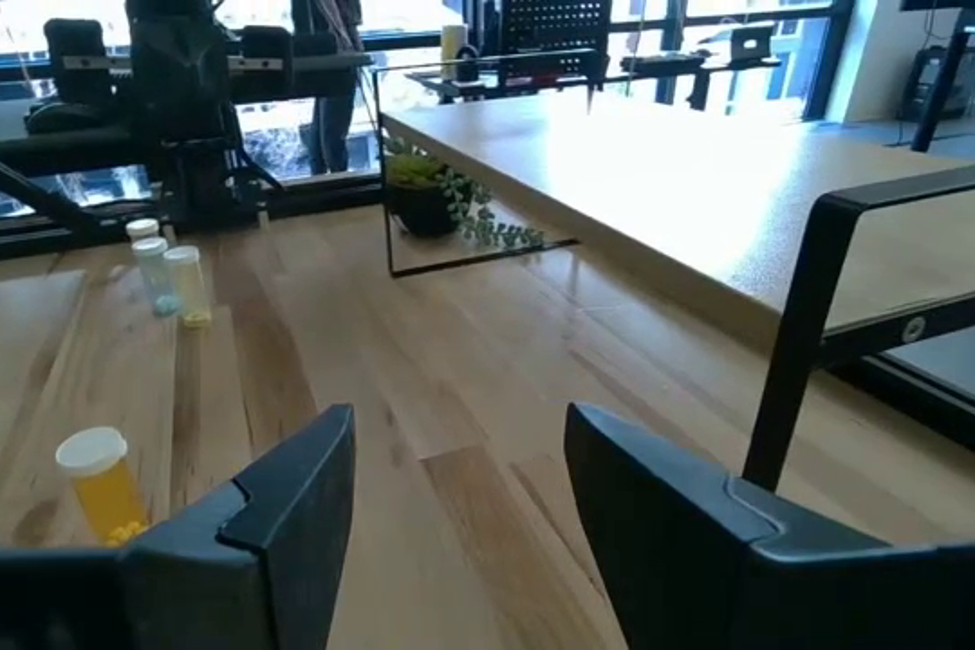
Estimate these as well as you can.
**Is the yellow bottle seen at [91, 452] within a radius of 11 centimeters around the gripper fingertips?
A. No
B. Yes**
A

